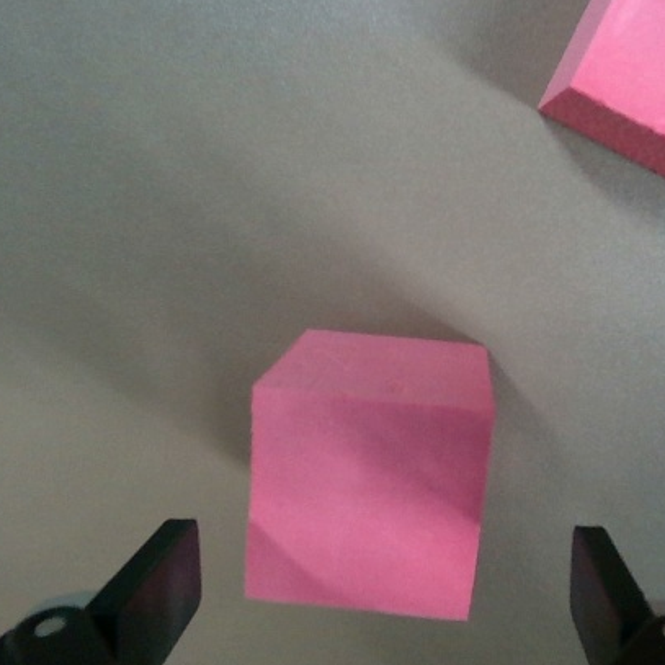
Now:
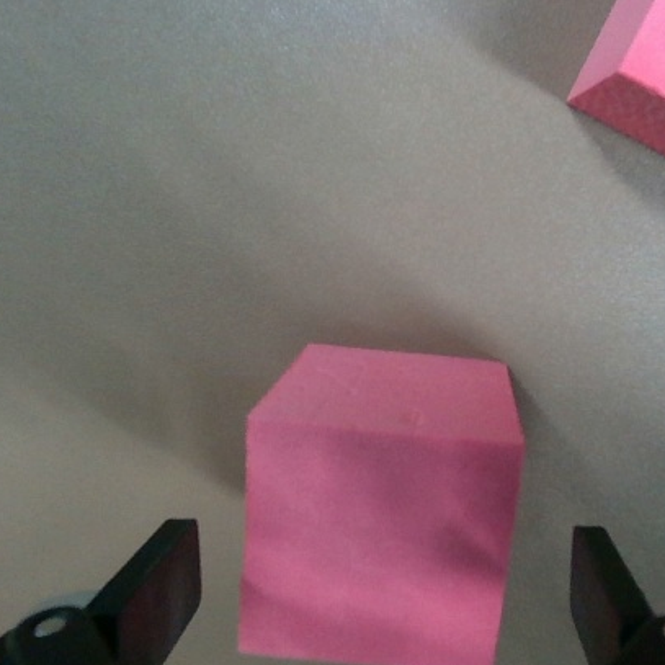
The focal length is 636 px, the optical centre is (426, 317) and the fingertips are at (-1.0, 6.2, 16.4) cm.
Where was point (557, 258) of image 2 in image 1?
[532, 251]
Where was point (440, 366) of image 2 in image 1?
[425, 348]
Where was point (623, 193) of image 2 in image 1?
[590, 191]
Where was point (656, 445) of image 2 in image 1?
[622, 420]
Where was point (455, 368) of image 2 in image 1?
[438, 349]
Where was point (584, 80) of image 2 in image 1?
[550, 91]
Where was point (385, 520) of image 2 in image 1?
[373, 479]
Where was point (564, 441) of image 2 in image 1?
[539, 417]
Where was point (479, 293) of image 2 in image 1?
[461, 282]
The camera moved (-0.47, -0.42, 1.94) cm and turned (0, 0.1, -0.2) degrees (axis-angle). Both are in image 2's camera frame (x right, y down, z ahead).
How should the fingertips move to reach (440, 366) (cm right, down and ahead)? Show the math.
In image 1: (425, 348)
Lens distortion: small
Without the rotation = (425, 348) rotated by (0, -0.1, 0.2) degrees = (424, 348)
Shift in y = 348 - 366 = -18 px
Pixels from centre = 348 - 317 = 31 px
Depth = (focal length · move down - pixels from centre · move ahead) / shift = (636 · (-0.42) - 31 · 1.94) / (-18) = (-267.12 - 60.14) / (-18) = -327.26 / (-18) = 18.2 cm
Right of the camera = (x - centre x) · depth / focal length = (440 - 426) · 18.2 / 636 = 0.4 cm
Down from the camera = (y - centre y) · depth / focal length = (366 - 317) · 18.2 / 636 = 1.4 cm
From the fingertips = (right, down, depth) - fingertips = (0.4, 1.4, 18.2) - (-1.0, 6.2, 16.4) = (1.4, -4.8, 1.8) cm
Between the fingers? no
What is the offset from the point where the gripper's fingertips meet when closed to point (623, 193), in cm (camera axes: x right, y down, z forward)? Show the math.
In image 1: (590, 191)
Lens distortion: small
Without the rotation = (590, 191) rotated by (0, -0.1, 0.2) degrees = (589, 192)
Shift in x = 589 - 623 = -34 px
Pixels from centre = 589 - 426 = 163 px
Depth = (focal length · move right - pixels from centre · move ahead) / shift = (636 · (-0.47) - 163 · 1.94) / (-34) = (-298.92 - 316.22) / (-34) = -615.14 / (-34) = 18.1 cm
Right of the camera = (x - centre x) · depth / focal length = (623 - 426) · 18.1 / 636 = 5.6 cm
Down from the camera = (y - centre y) · depth / focal length = (193 - 317) · 18.1 / 636 = -3.5 cm
From the fingertips = (right, down, depth) - fingertips = (5.6, -3.5, 18.1) - (-1.0, 6.2, 16.4) = (6.6, -9.7, 1.7) cm
Between the fingers? no
